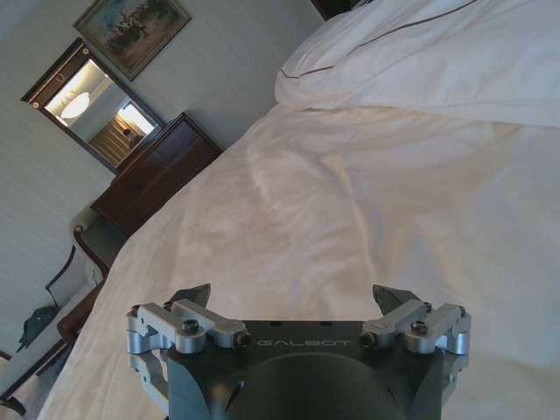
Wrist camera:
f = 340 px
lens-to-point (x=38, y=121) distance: 3.1 metres
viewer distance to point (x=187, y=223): 1.0 metres
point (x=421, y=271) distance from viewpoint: 0.3 metres
